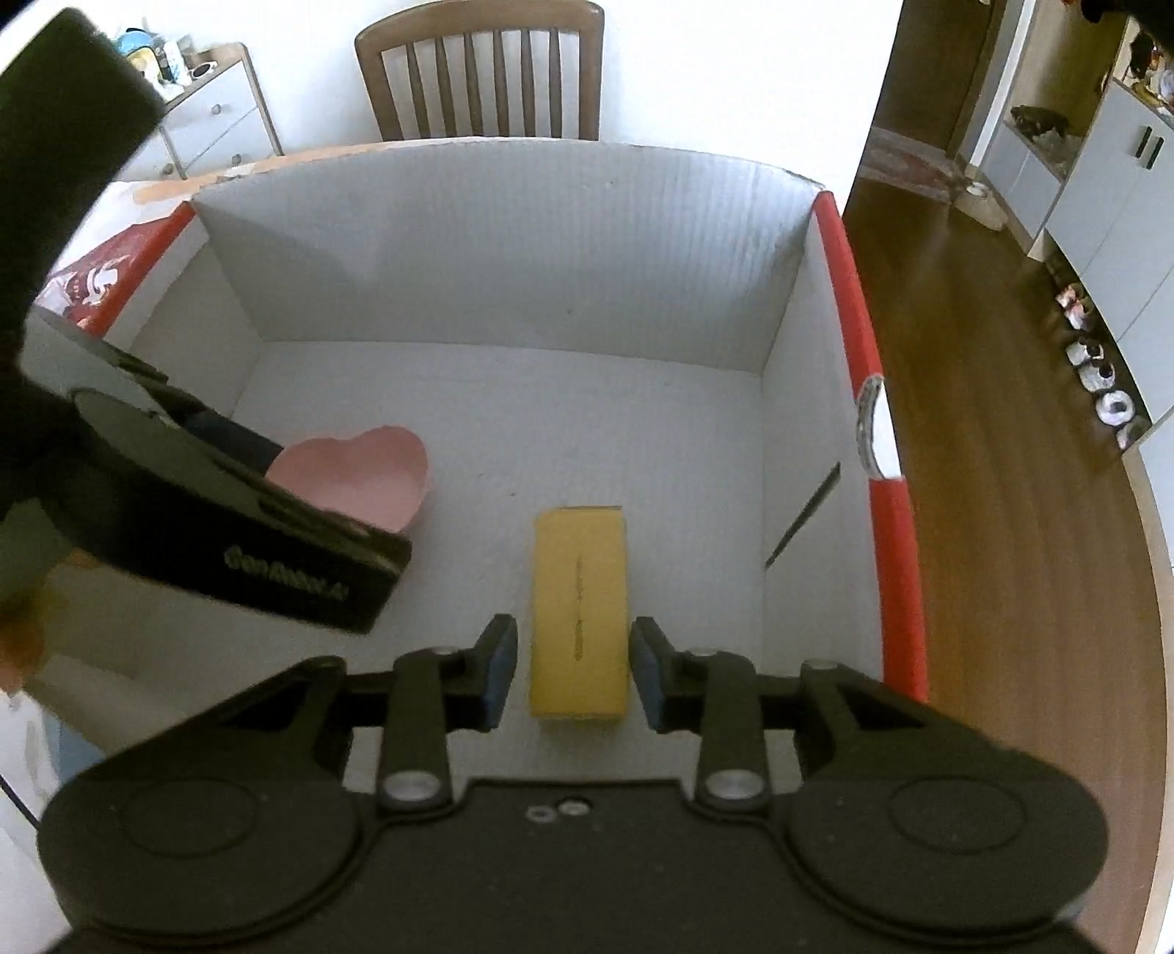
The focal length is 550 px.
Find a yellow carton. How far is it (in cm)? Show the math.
Pixel: (581, 608)
Edge pixels: (531, 612), (629, 614)
Apparent size = √((629 - 531)² + (614 - 612)²) = 98 px
Real size ≈ 3.0 cm
Depth = focal length · real size / apparent size = 550 · 3.0 / 98 = 16.8 cm
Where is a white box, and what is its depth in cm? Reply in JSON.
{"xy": [513, 243], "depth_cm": 20.2}
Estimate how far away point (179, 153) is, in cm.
64.4
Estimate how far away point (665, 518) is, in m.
0.212
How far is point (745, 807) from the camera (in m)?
0.052
